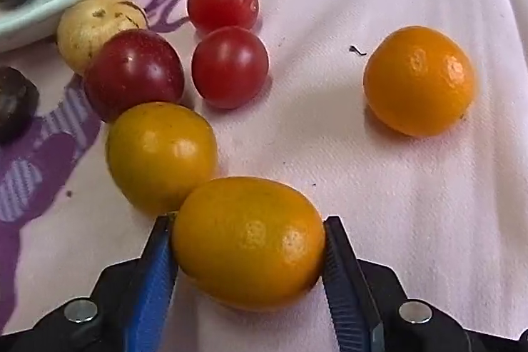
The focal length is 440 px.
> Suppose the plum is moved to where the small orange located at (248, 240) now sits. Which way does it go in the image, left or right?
Right
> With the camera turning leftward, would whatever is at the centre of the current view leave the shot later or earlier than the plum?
Earlier
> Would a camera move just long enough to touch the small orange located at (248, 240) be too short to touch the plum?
Yes
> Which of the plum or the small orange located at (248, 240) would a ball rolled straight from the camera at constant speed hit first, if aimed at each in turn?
The small orange
